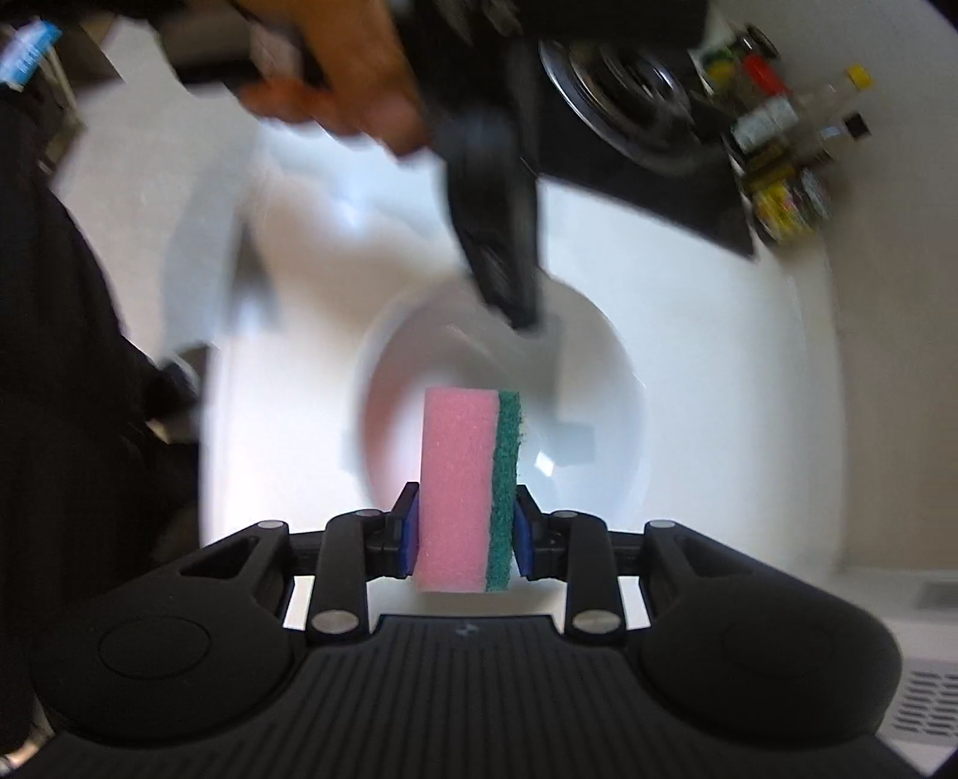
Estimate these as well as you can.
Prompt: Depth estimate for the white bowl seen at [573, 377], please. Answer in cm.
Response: 26.8

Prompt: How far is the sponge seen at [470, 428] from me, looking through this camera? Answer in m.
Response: 0.119

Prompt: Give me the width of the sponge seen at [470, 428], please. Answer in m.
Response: 0.025

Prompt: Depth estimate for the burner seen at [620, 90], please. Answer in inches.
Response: 13.3

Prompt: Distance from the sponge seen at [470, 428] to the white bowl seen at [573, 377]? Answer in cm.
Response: 16.4

